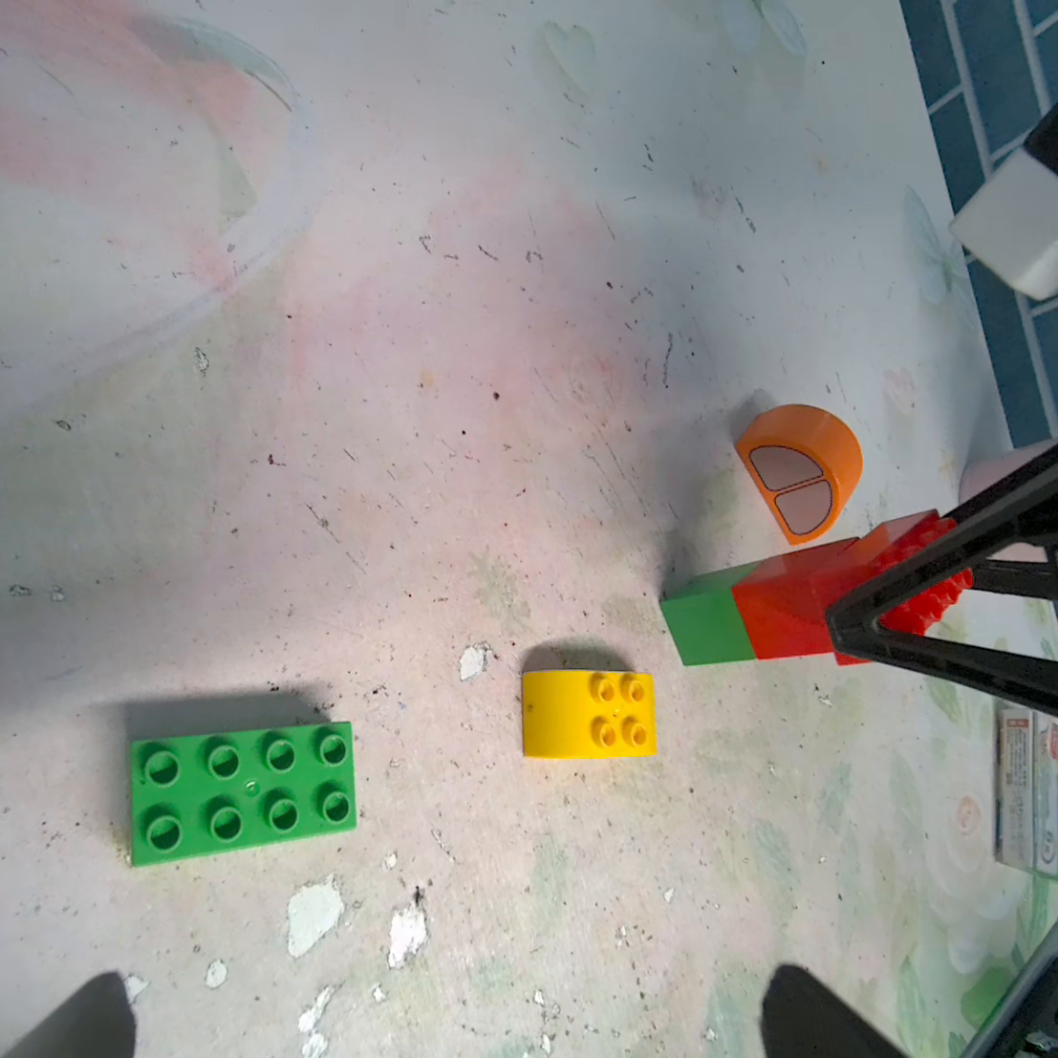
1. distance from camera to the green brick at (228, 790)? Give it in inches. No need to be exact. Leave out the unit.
7
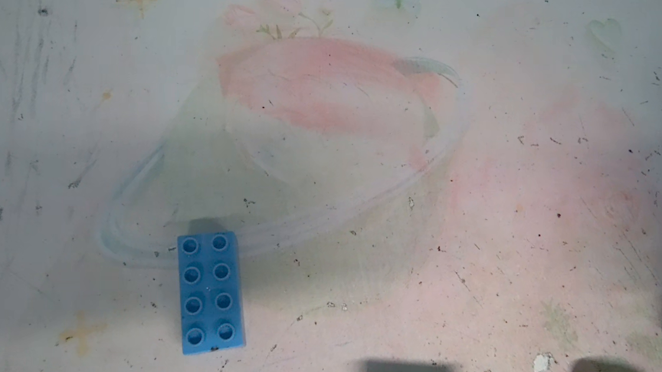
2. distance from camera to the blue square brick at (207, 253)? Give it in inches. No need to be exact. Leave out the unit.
9
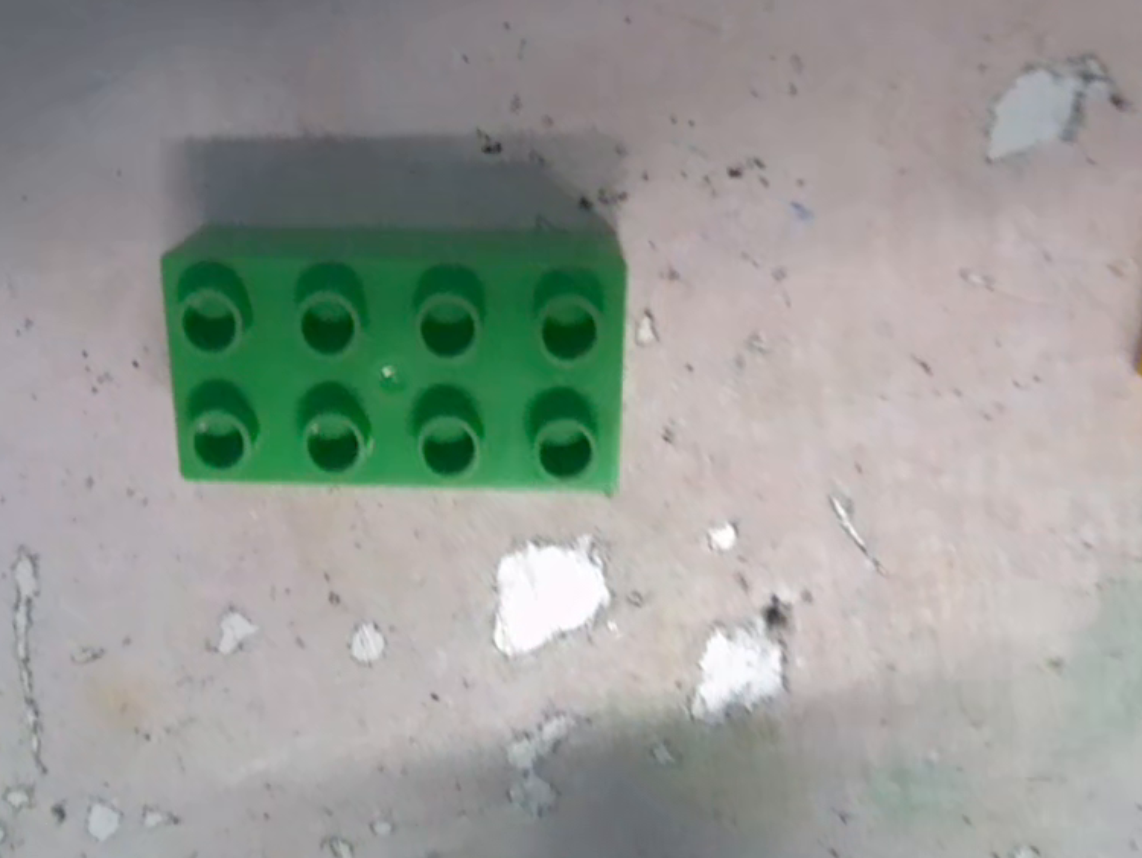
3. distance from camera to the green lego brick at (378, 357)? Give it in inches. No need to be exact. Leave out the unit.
6
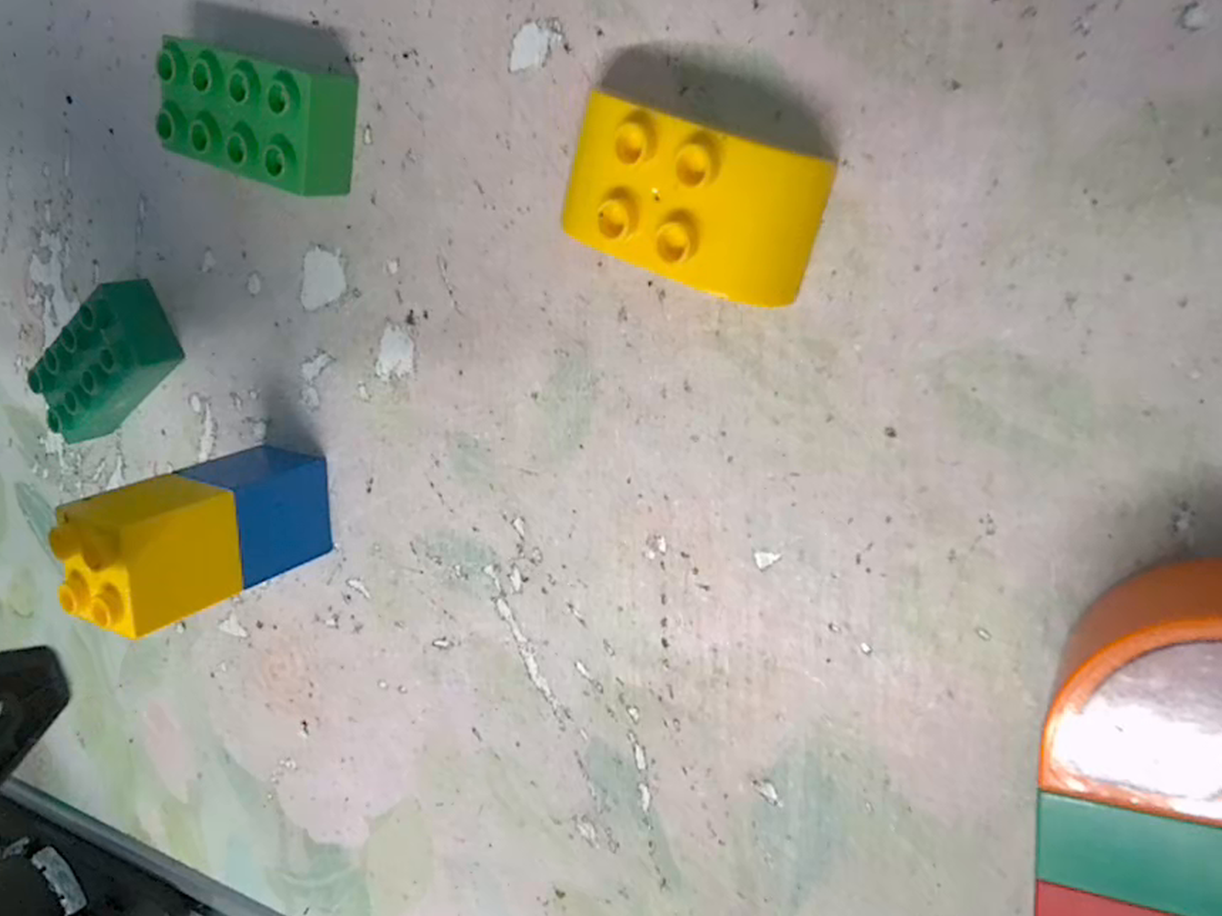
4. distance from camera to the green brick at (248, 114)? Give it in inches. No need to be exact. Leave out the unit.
11
